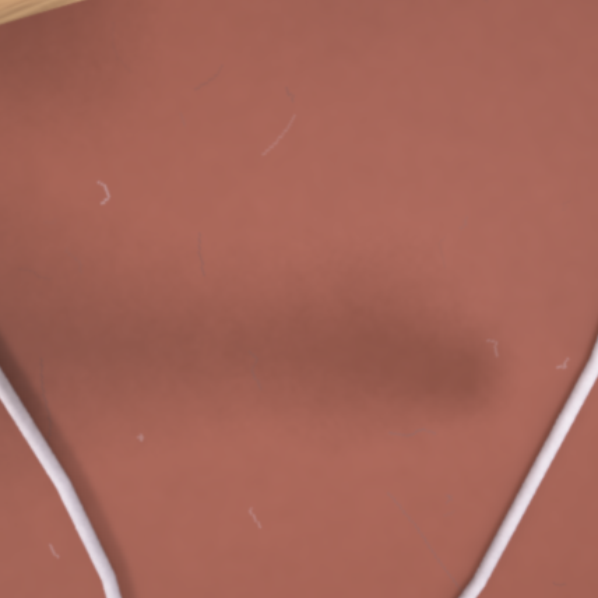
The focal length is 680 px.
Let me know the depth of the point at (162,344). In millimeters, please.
Around 149 mm.
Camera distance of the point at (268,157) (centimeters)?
Around 14 cm.
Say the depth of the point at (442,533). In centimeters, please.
Around 16 cm.
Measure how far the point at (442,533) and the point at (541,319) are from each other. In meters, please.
Around 0.06 m.
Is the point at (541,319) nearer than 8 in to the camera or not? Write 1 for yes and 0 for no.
1
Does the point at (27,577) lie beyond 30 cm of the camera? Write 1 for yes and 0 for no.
0
